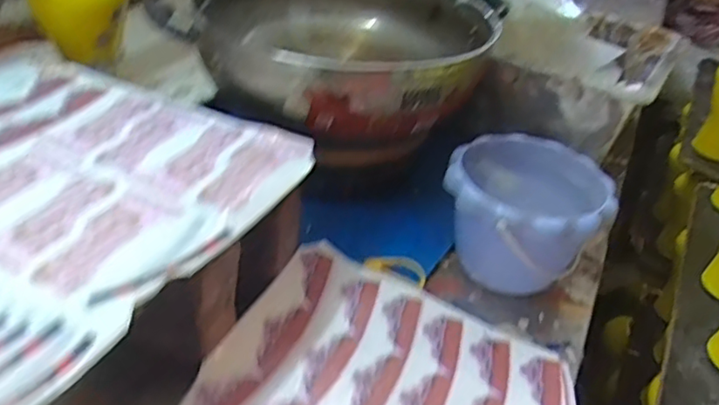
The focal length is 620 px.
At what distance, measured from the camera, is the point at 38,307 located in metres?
0.378

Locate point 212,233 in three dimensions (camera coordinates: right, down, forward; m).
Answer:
(-0.106, 0.022, 0.450)

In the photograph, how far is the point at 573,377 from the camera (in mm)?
545

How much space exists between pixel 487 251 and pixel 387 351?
0.135 meters

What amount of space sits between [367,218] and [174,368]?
0.291 m

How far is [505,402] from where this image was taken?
52.7 centimetres

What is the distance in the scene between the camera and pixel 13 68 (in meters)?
0.635

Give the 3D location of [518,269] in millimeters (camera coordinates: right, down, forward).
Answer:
(149, 62, 583)

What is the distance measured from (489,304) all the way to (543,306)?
0.057 metres

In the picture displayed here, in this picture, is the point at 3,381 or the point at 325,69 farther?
the point at 325,69

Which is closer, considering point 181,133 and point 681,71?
point 181,133

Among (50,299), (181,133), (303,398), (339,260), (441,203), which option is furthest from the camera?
(441,203)

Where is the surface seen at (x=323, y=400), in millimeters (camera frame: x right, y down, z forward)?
(-29, 160, 506)

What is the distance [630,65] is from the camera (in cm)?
107.7

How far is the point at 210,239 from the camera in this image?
441 millimetres

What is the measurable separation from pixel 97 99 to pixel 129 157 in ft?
0.401

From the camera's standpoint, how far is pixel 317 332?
0.563 m

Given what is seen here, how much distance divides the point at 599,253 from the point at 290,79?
1.306ft

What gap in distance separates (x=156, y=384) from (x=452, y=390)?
24.5cm

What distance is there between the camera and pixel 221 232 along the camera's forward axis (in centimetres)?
45.0

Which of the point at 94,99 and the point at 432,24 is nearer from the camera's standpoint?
the point at 94,99

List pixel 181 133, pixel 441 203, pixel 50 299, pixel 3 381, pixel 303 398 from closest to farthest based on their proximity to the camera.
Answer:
pixel 3 381
pixel 50 299
pixel 303 398
pixel 181 133
pixel 441 203

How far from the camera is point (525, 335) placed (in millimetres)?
588
